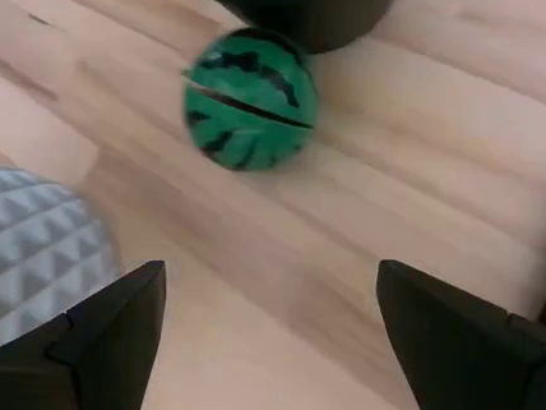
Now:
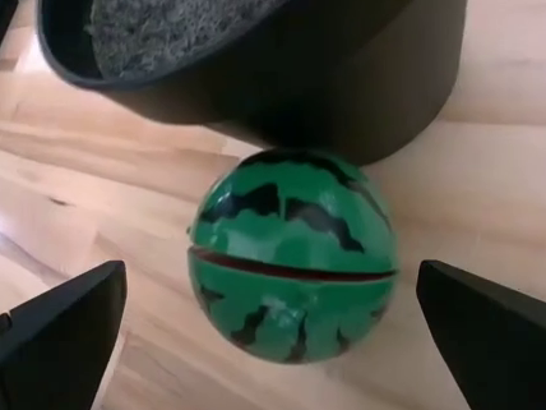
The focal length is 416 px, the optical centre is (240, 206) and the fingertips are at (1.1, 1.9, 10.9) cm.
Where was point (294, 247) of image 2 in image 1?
[260, 95]
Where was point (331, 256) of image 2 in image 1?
[280, 106]
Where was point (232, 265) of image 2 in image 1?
[218, 99]
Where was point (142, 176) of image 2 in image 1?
[127, 16]
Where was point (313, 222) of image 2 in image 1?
[274, 83]
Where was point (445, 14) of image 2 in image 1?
out of view
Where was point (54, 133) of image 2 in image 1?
out of view
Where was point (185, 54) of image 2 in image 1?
out of view
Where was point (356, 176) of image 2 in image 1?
[305, 61]
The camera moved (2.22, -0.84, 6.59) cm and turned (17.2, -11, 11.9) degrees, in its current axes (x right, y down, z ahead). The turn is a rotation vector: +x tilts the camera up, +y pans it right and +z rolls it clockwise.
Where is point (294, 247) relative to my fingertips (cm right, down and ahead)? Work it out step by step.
Same point in image 1: (260, 95)
Lens distortion: small
Corrected for the turn = (260, 95) rotated by (-17.2, 11, -11.9) degrees = (329, 211)
Disparity in y = 211 - 247 = -36 px
Pixels from centre = 211 - 206 = 5 px
Depth = (focal length * move down - pixels from centre * move ahead) / disparity = (416 * (-0.84) - 5 * 6.59) / (-36) = (-349.44 - 32.95) / (-36) = -382.39 / (-36) = 10.6 cm
Right of the camera = (x - centre x) * depth / focal length = (294 - 240) * 10.6 / 416 = 1.4 cm
Down from the camera = (y - centre y) * depth / focal length = (247 - 206) * 10.6 / 416 = 1.0 cm
Offset = (right, down, depth) - fingertips = (1.4, 1.0, 10.6) - (1.1, 1.9, 10.9) = (0.3, -0.9, -0.3) cm
Between the fingers? yes
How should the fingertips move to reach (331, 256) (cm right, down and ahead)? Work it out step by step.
Same point in image 1: (280, 106)
Lens distortion: small
Corrected for the turn = (280, 106) rotated by (-17.2, 11, -11.9) degrees = (352, 217)
Disparity in y = 217 - 256 = -39 px
Pixels from centre = 217 - 206 = 11 px
Depth = (focal length * move down - pixels from centre * move ahead) / disparity = (416 * (-0.84) - 11 * 6.59) / (-39) = (-349.44 - 72.49) / (-39) = -421.93 / (-39) = 10.8 cm
Right of the camera = (x - centre x) * depth / focal length = (331 - 240) * 10.8 / 416 = 2.4 cm
Down from the camera = (y - centre y) * depth / focal length = (256 - 206) * 10.8 / 416 = 1.3 cm
Offset = (right, down, depth) - fingertips = (2.4, 1.3, 10.8) - (1.1, 1.9, 10.9) = (1.3, -0.6, -0.1) cm
Between the fingers? yes
